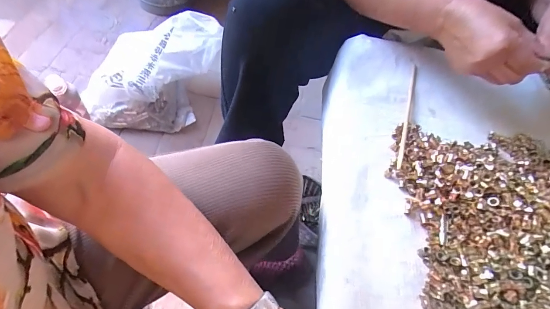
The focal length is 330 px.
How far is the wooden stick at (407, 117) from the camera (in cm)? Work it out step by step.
Endpoints: (416, 66), (397, 170)
True size ≈ 14.4 cm
Apparent size = sqrt((416 - 397)^2 + (170 - 66)^2) = 106 px
Depth = focal length * true size / apparent size = 330 * 14.4 / 106 = 44.8 cm
